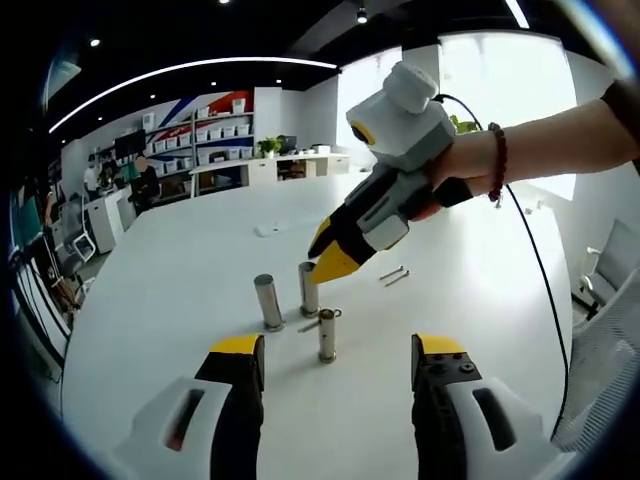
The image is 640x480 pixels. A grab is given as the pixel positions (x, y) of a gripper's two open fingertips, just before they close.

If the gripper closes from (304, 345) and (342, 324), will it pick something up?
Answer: Yes

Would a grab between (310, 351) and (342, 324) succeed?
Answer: Yes

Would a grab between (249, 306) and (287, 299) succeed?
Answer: Yes

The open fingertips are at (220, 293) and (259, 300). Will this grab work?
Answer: No

